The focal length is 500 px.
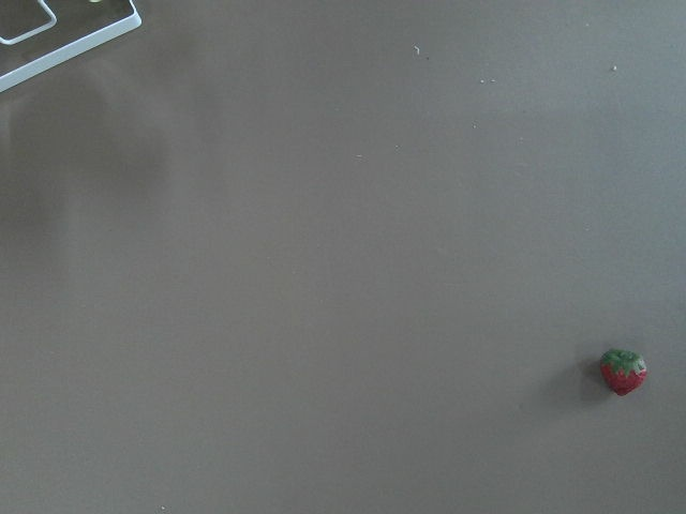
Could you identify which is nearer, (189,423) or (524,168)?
(189,423)

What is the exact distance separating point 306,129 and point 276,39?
0.08 meters

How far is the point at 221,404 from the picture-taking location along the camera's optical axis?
37.0 cm

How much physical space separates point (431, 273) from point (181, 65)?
260 millimetres

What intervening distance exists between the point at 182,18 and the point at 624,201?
396 mm

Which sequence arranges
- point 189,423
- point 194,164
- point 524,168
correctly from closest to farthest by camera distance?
1. point 189,423
2. point 194,164
3. point 524,168

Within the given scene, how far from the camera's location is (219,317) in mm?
378

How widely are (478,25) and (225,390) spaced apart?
36.6 cm

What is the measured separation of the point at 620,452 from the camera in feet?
1.29

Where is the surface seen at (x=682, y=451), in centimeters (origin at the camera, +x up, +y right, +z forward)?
(-15.4, 27.3, 39.9)

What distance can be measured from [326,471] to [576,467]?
0.20 metres

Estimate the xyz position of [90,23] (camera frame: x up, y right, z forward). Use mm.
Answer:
(188, -200, 393)

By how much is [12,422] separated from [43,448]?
0.095ft

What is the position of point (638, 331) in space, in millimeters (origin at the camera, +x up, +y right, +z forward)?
(-59, 241, 407)

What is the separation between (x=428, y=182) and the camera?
406 millimetres

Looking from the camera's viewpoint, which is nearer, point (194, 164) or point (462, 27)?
point (194, 164)

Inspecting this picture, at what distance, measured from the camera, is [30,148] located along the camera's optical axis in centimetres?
38.0

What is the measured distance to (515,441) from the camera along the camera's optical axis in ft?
1.27

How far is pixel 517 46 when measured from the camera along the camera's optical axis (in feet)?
1.41

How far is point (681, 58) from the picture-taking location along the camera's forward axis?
1.452ft

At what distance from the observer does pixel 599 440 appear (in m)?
0.39

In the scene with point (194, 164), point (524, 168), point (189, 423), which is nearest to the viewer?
point (189, 423)
